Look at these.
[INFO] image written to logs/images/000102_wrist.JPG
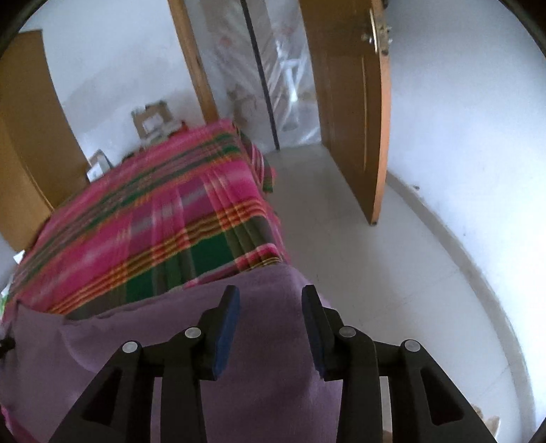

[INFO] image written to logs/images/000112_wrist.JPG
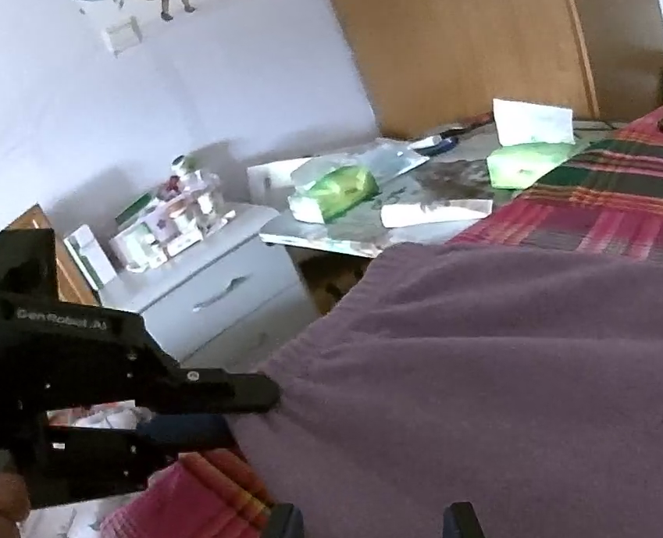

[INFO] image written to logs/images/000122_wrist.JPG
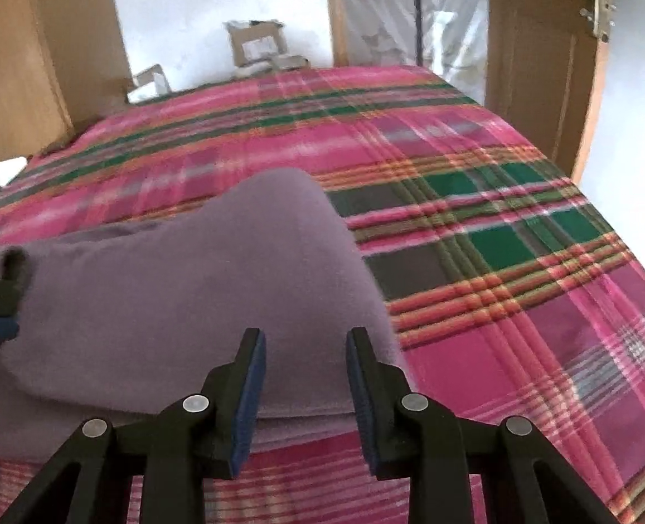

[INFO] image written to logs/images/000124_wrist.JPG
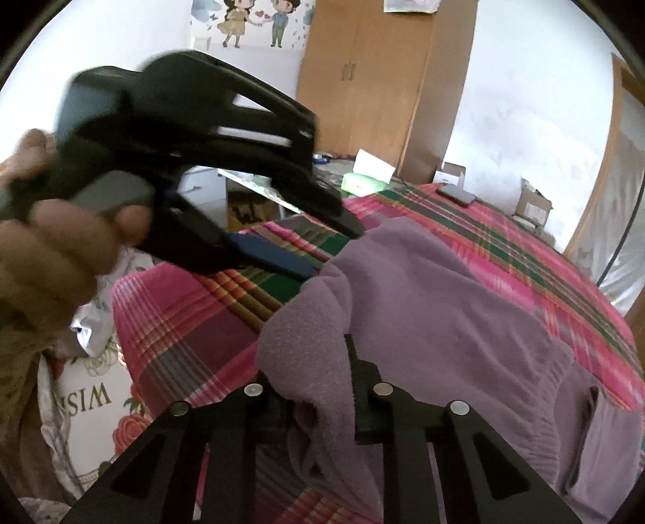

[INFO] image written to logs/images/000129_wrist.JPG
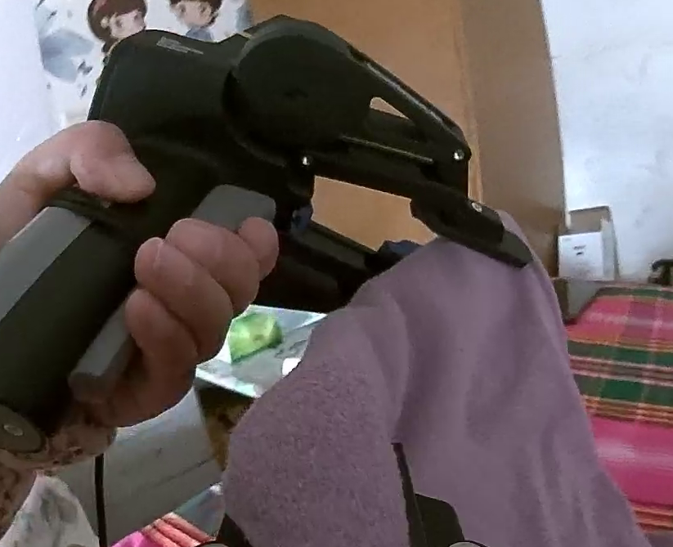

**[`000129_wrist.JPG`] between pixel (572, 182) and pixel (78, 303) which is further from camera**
pixel (572, 182)

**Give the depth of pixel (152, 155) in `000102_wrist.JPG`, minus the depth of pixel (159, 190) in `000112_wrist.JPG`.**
-32 inches

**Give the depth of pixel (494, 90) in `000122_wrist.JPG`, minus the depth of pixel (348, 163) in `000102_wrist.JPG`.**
9 inches

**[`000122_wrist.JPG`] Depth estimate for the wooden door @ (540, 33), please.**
35 inches

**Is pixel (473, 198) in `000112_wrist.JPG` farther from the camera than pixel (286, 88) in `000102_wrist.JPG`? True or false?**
false

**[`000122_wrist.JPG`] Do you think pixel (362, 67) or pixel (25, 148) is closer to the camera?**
pixel (362, 67)

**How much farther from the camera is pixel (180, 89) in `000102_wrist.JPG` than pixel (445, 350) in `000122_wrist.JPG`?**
38 inches

